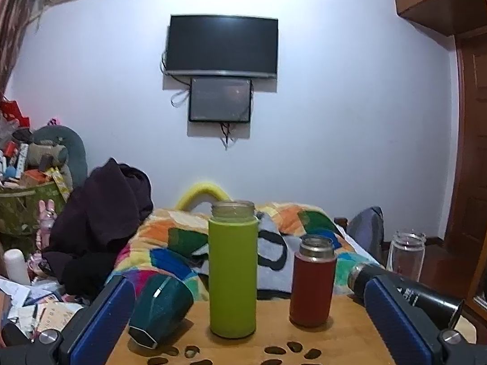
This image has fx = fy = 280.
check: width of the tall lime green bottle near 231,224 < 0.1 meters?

Yes.

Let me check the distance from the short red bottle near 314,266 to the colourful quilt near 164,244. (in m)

0.62

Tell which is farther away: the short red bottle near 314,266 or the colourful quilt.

colourful quilt

